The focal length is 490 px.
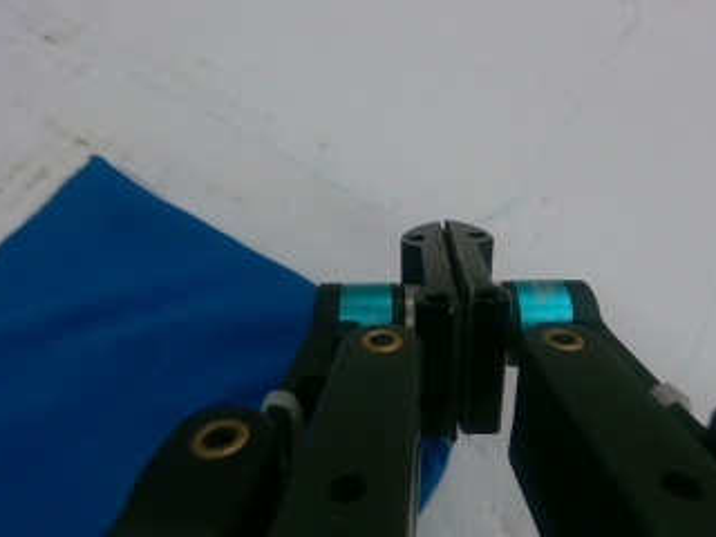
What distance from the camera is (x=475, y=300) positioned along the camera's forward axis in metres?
0.085

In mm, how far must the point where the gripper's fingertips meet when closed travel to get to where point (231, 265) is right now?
81

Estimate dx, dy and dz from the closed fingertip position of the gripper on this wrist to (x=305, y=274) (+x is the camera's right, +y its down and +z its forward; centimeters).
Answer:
(-3.5, -0.4, 5.7)

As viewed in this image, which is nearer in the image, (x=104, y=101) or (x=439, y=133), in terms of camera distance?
(x=439, y=133)

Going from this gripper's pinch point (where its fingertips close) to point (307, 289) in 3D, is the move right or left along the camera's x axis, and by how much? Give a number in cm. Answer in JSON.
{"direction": "left", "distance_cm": 3.3}

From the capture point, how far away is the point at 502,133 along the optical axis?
0.188 metres

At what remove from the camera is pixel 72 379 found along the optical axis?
15.5cm

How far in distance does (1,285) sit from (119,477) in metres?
0.084

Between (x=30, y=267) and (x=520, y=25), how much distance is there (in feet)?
0.724

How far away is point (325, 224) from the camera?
0.177 m

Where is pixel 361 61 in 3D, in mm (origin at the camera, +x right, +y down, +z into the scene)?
(2, -91, 214)

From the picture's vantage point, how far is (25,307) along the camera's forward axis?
0.168 m

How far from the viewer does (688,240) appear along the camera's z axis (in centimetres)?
15.9

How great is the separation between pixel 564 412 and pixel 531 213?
0.123 metres

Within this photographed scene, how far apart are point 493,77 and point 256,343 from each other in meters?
0.146

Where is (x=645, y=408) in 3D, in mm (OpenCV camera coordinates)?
(35, 17, 57)

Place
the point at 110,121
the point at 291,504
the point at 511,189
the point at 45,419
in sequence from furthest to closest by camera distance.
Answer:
the point at 110,121, the point at 511,189, the point at 45,419, the point at 291,504

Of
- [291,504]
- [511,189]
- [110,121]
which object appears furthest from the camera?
[110,121]

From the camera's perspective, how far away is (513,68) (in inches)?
8.03

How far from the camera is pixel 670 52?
0.200 meters

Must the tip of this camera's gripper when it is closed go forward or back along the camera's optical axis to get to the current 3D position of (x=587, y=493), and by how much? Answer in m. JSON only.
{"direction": "back", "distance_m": 0.057}

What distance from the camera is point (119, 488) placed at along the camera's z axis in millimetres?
139

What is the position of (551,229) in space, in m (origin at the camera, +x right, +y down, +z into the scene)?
(0.068, -0.014, 0.166)

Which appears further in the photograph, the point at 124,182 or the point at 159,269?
the point at 124,182

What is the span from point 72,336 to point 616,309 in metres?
0.174

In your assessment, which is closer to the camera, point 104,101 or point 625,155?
point 625,155

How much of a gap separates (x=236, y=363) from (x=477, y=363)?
86 millimetres
